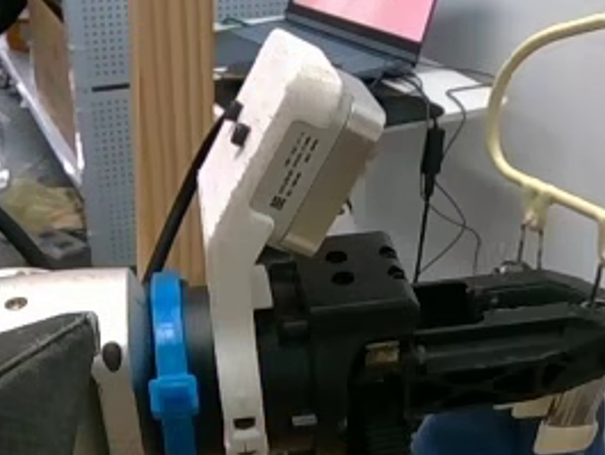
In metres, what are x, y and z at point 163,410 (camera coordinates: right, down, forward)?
(-0.034, 0.045, 0.218)

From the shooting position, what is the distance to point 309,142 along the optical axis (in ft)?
0.664

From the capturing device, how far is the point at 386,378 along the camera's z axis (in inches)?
9.13

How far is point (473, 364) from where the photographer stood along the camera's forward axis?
0.234 meters

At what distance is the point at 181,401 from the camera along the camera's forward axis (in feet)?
0.714

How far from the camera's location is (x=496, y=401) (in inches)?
9.50

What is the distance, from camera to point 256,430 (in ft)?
0.734

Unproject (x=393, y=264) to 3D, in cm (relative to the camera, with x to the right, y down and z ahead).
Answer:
(2.5, 1.0, 24.7)

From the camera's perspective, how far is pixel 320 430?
0.765ft

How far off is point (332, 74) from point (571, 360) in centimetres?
10.7

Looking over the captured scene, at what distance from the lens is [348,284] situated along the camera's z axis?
23.5cm

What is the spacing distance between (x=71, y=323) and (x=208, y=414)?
0.125 m

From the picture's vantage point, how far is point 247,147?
0.682 ft

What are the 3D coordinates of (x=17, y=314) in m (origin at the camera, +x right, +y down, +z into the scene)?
(-0.072, 0.022, 0.226)
